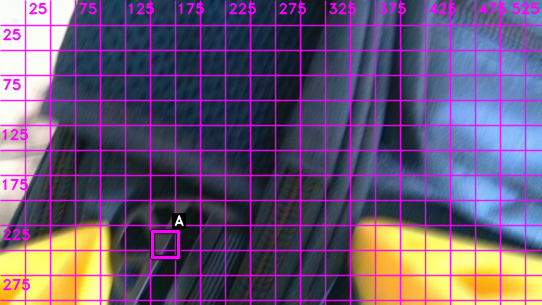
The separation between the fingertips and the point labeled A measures 19 mm.
